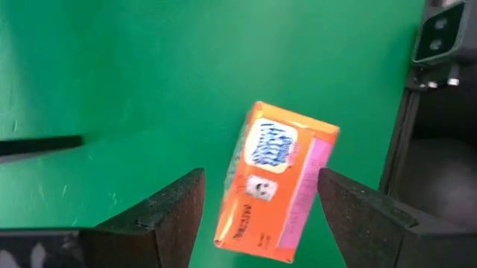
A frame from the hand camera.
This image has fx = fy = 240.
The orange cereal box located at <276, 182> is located 0.6 cm from the end effector's fingertips.
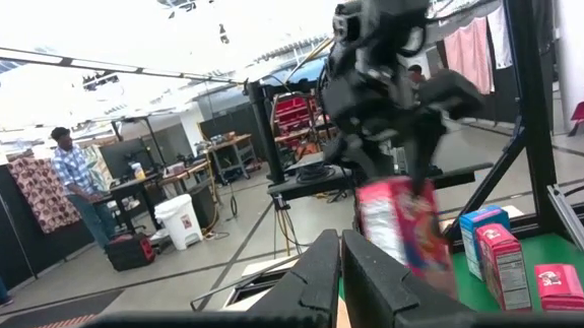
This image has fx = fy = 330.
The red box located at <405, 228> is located 21.1 cm from the end effector's fingertips.
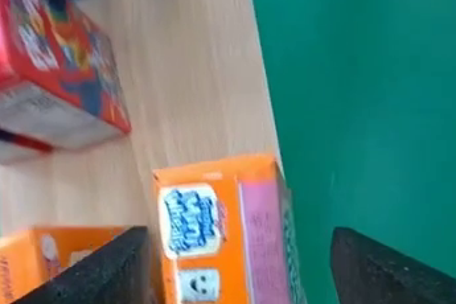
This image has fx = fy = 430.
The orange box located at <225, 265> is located 2.6 cm from the end effector's fingertips.
